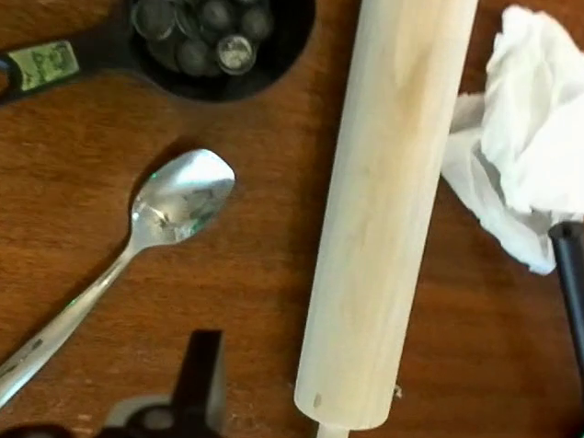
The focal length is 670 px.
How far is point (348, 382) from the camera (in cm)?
37.2
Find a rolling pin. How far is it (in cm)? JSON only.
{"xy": [419, 2], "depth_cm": 32.1}
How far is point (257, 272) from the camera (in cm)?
39.7
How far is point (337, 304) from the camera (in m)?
0.36
